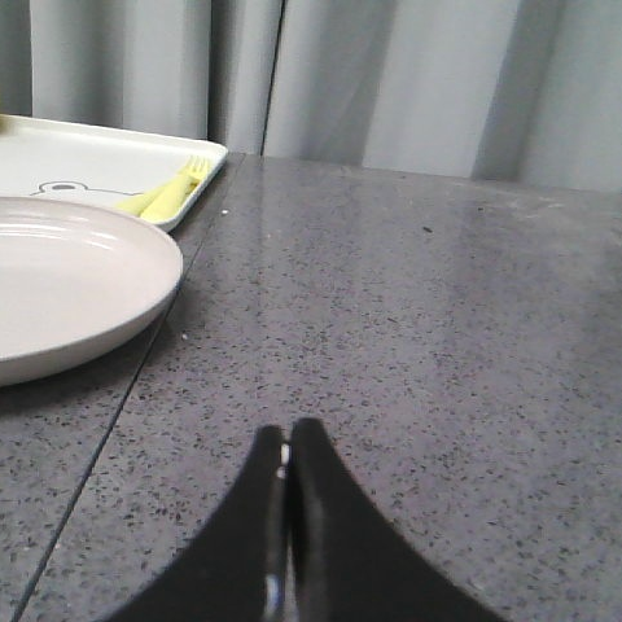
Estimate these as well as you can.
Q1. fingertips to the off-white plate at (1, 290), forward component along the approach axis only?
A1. 8.7 in or so.

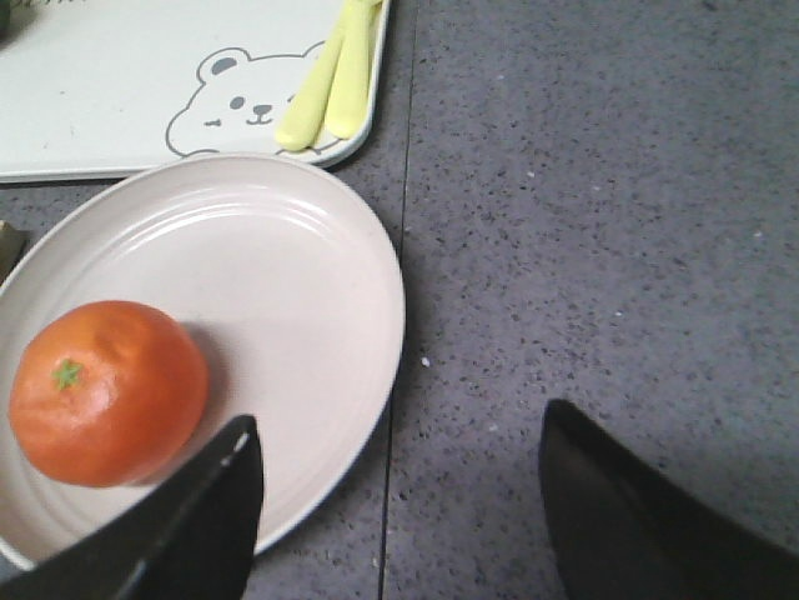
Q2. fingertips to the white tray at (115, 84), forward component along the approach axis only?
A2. 12.7 in or so.

